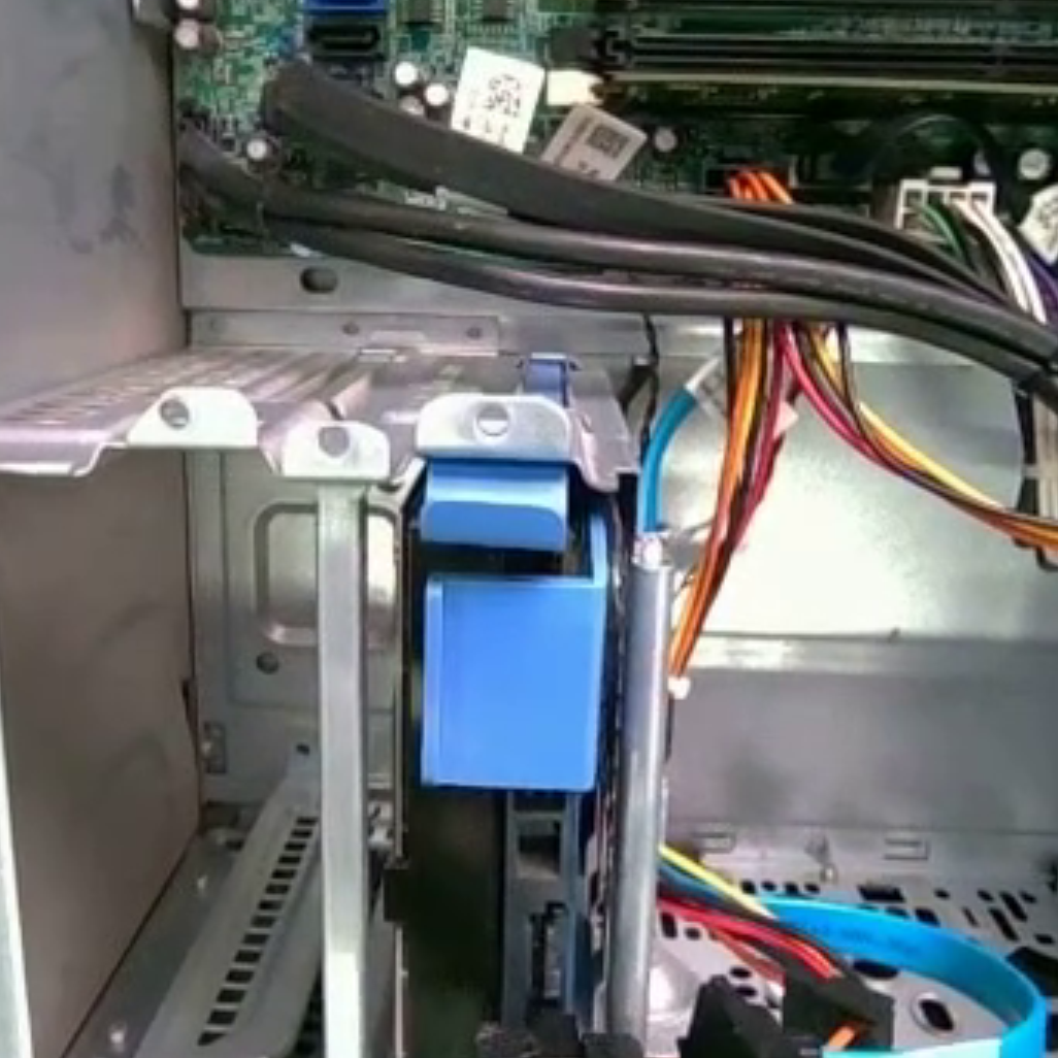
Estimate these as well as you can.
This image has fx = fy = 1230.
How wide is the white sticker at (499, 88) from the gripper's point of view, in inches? About 0.5 in.
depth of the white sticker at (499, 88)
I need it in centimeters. About 19.5 cm.
